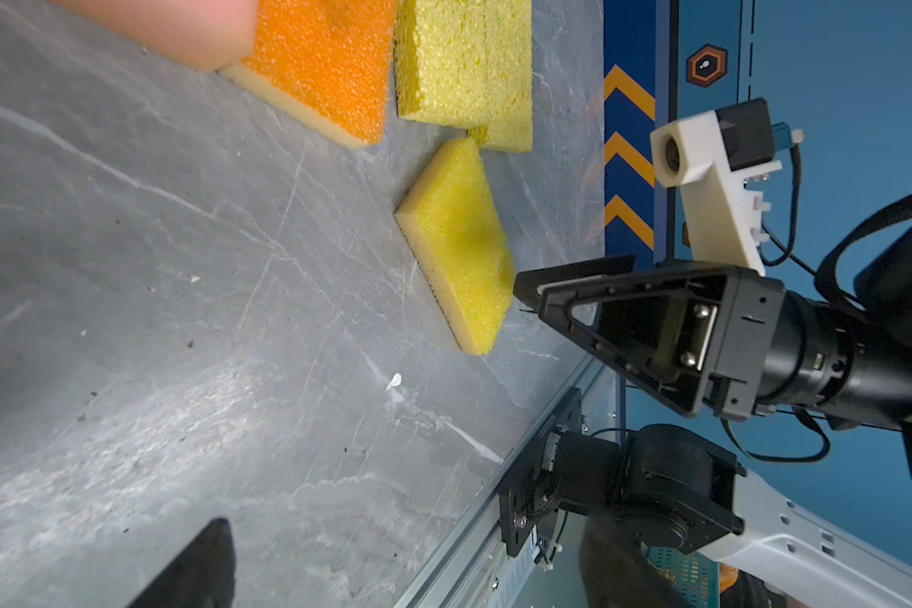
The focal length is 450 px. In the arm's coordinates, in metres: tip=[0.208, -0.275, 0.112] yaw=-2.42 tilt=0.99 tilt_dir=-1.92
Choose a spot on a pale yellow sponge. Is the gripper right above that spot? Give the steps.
Pale yellow sponge: pixel (449, 222)
Going straight down, the gripper lands at: (167, 438)
Gap right in the image ≈ 0.154 m
Gap up in the image ≈ 0.077 m
Image right, in the arm's axes = (cos(yaw), sin(yaw)) = (cos(-2.42), sin(-2.42)) = (-0.751, -0.661)
Image up, in the arm's axes = (-sin(yaw), cos(yaw)) = (0.661, -0.751)
Move = gap right × image right + gap up × image up = 0.154 × (-0.751, -0.661) + 0.077 × (0.661, -0.751) = (-0.065, -0.160) m
Goal = tip + move = (0.208, -0.275) + (-0.065, -0.160) = (0.143, -0.435) m
Length of the move = √((-0.065)² + (-0.160)²) = 0.173 m
Lined up (within 0.02 m)? 0.173 ≥ 0.02, so no
